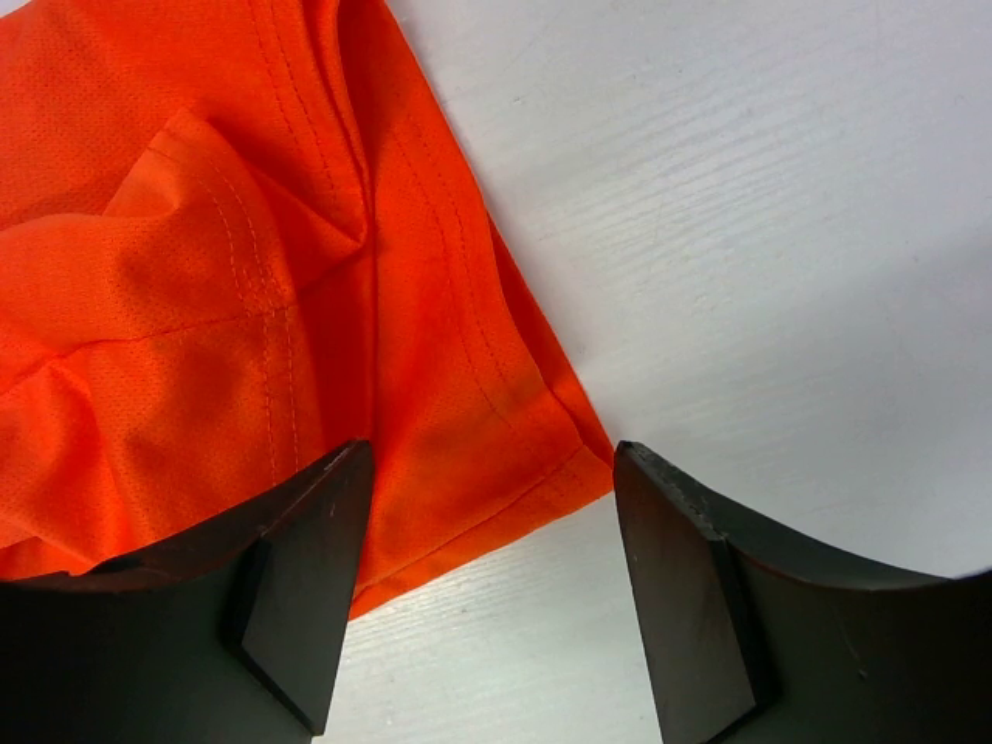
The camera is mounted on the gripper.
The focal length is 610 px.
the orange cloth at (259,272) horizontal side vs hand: left
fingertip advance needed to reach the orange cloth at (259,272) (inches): 1.6
